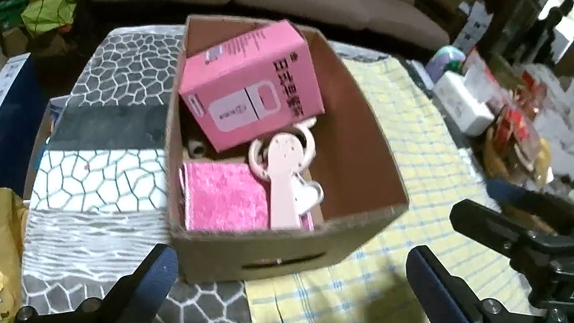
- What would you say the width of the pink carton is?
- About 148 mm across.
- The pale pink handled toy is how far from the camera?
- I'd estimate 315 mm.
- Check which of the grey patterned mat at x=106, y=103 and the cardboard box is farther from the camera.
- The grey patterned mat sits farther back.
